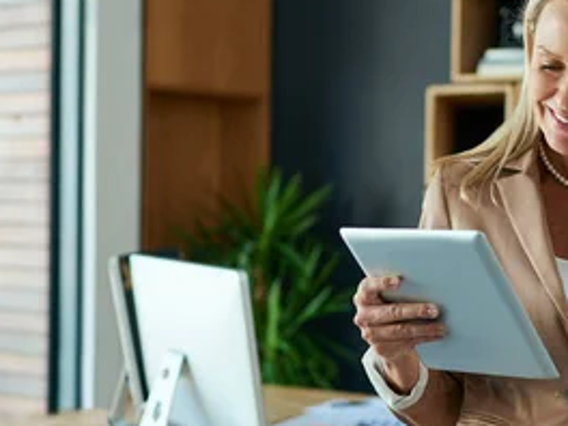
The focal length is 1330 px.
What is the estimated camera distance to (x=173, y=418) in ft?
9.04

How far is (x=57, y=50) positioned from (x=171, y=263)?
2.48 m

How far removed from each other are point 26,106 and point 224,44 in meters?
0.86

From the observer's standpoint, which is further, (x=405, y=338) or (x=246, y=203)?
(x=246, y=203)

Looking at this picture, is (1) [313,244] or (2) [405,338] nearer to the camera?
(2) [405,338]

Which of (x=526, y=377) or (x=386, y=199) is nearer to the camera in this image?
(x=526, y=377)

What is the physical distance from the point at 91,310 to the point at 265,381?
26.9 inches

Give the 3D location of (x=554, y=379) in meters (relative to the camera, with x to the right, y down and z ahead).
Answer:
(0.28, 0.17, 1.37)

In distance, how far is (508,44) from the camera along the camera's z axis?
471cm

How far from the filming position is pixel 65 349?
4.93 metres

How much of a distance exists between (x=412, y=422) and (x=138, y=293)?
1.38 meters

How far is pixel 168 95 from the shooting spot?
5437mm

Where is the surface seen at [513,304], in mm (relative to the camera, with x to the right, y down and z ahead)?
(231, 92, 1327)

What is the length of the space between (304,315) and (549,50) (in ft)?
11.9

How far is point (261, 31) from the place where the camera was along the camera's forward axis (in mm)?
5536

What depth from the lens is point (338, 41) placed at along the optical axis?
5.40 meters

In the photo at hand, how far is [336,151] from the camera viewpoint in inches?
213

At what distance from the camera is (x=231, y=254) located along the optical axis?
5091 mm

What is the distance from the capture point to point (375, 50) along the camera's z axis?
5.29m

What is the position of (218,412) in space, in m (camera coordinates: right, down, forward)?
(-0.13, 0.39, 2.59)

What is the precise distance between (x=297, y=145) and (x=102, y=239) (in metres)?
1.04
